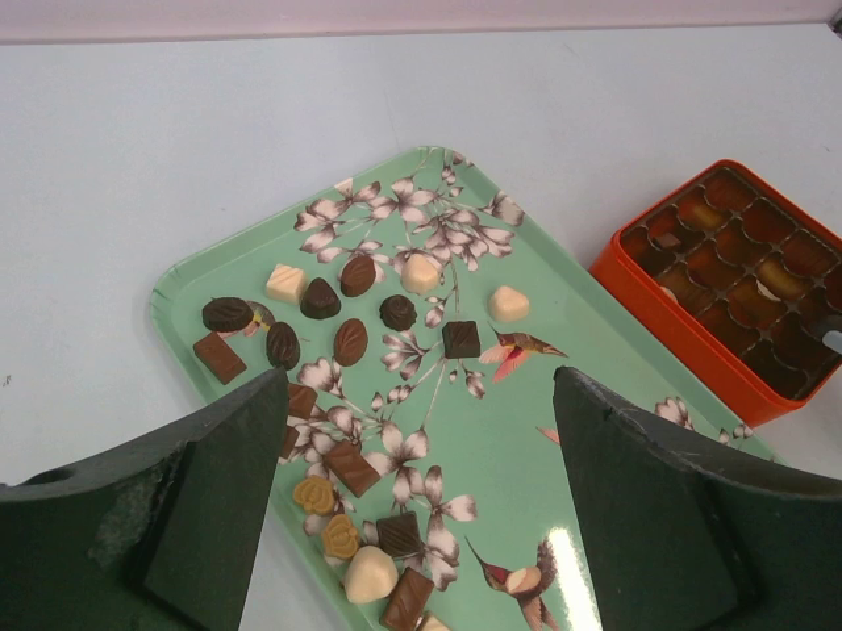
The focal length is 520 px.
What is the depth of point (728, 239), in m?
0.449
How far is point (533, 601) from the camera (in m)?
0.321
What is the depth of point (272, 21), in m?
0.574
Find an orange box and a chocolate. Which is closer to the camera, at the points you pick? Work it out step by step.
Orange box: pixel (726, 270), depth ≈ 43.0 cm
Chocolate: pixel (220, 360), depth ≈ 36.1 cm
Compare the depths: 36.1 < 43.0
Closer: chocolate
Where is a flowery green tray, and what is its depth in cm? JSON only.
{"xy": [461, 441], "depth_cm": 36.5}
